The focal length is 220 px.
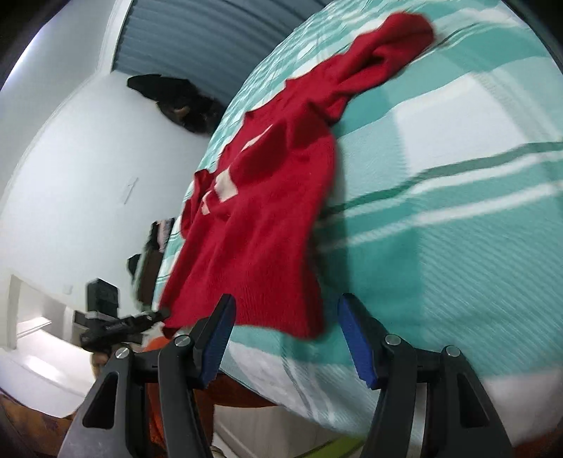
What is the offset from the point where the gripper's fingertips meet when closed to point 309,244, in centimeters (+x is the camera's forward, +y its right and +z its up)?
(1.7, 1.5, 3.4)

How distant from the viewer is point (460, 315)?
0.06m

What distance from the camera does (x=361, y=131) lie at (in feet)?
0.49

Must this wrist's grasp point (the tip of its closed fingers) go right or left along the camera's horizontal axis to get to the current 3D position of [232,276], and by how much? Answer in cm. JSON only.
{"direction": "left", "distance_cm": 5.0}

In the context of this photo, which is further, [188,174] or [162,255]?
[188,174]

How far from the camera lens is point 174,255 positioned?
628 millimetres

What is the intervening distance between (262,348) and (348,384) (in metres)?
0.07

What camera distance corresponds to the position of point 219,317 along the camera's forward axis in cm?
9.2

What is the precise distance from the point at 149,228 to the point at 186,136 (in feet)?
4.25

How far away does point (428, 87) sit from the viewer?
105 millimetres

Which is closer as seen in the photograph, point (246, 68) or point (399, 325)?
point (399, 325)

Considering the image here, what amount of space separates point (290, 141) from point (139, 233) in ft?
7.21

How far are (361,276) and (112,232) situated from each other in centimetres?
231.7

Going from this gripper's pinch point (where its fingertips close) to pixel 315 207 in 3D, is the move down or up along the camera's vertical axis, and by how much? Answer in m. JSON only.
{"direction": "up", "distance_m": 0.059}

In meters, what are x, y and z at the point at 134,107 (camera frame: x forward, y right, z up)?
(1.841, -1.901, 1.688)

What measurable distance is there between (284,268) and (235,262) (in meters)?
0.08

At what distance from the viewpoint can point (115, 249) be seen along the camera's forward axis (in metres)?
1.62

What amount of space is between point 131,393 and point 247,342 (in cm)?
12.8

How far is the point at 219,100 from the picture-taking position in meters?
2.45

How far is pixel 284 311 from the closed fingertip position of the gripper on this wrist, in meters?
0.008

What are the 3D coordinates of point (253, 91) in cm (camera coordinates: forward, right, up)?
(67.1, -12.1, 56.5)

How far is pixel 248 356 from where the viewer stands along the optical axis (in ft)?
0.54

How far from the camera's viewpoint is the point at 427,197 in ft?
0.29

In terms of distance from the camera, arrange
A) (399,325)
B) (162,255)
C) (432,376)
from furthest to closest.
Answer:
(162,255), (399,325), (432,376)

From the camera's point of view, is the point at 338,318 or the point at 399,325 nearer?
the point at 399,325

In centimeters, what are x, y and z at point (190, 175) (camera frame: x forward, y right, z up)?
(232.8, -113.3, 78.4)

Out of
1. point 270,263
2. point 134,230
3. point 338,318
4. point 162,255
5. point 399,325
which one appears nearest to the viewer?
point 399,325
